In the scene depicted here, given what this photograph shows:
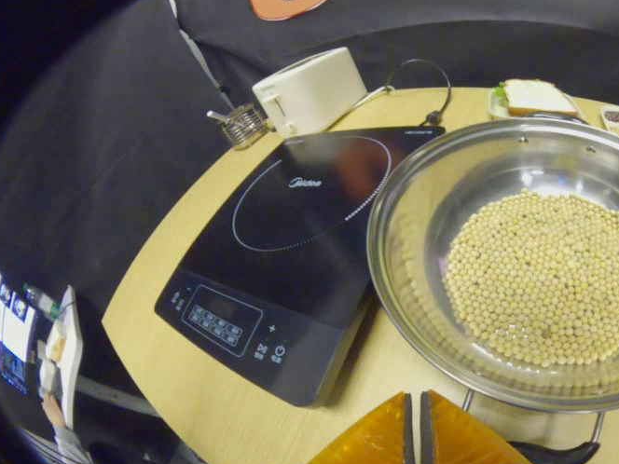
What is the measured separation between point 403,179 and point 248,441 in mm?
292

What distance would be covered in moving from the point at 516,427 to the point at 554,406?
0.071m

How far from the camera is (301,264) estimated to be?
24.4cm

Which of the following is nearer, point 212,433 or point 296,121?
point 212,433

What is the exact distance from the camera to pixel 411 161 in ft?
0.789

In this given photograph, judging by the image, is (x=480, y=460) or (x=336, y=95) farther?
(x=336, y=95)

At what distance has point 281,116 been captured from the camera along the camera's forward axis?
532 millimetres

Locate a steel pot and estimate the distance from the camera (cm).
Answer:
[549, 259], 17.8 cm

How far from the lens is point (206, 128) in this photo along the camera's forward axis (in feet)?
2.644

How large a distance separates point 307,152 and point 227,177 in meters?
0.253

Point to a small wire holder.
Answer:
(241, 124)

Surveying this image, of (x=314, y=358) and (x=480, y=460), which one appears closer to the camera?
(x=480, y=460)

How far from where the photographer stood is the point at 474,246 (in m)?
0.219

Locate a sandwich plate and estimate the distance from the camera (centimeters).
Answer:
(530,98), 33.0 centimeters

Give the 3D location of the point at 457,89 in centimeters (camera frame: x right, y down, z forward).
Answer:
(27.2, -35.8, 51.7)

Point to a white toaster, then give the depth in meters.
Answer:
(309, 89), 0.496 meters

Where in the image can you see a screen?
[4, 329]

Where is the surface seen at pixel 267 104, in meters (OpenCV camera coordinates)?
(-0.096, -0.264, 0.509)

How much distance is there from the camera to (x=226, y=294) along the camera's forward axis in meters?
0.256

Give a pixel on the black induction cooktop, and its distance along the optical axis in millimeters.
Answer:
(288, 245), 267 millimeters

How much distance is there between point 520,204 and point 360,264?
0.161m

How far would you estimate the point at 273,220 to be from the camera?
307mm

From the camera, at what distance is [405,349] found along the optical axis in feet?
0.668
